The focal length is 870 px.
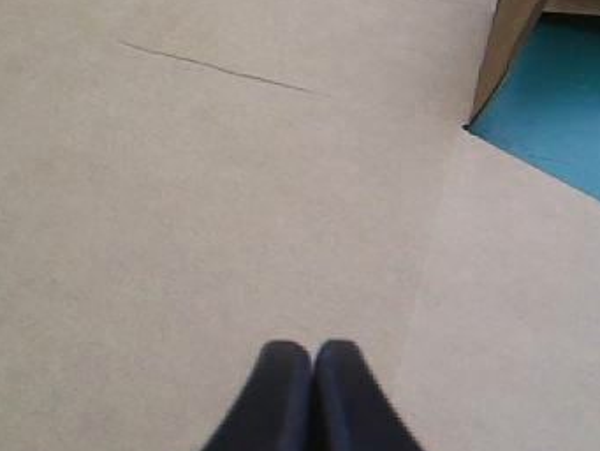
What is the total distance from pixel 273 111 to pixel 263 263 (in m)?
0.081

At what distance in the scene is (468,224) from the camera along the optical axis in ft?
1.112

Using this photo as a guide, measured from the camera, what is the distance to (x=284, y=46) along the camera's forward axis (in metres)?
0.401

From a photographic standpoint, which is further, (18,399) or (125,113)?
(125,113)

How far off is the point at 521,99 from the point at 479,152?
0.133 ft

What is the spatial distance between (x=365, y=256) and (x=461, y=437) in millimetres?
76

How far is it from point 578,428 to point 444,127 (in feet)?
0.458

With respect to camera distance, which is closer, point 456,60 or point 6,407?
point 6,407

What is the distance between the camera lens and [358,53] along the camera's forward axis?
0.400m

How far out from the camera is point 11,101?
370 mm

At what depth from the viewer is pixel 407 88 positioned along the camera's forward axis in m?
0.386

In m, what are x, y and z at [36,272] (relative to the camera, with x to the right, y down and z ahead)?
(-0.095, 0.017, 0.316)

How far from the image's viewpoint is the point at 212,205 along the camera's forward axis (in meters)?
0.339

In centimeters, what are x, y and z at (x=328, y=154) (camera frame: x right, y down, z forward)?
(1.2, -3.0, 36.0)

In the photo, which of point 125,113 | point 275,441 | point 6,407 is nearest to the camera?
point 275,441

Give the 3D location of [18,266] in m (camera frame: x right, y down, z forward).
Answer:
(-0.102, 0.015, 0.317)

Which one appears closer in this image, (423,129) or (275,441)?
(275,441)

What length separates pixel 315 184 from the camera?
0.349 metres

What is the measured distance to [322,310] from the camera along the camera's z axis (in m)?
0.311

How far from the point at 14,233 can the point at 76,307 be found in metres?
0.043

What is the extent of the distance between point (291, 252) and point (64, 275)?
83mm

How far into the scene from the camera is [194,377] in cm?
29.3

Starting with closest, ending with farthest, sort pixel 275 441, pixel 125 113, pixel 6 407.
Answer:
pixel 275 441, pixel 6 407, pixel 125 113
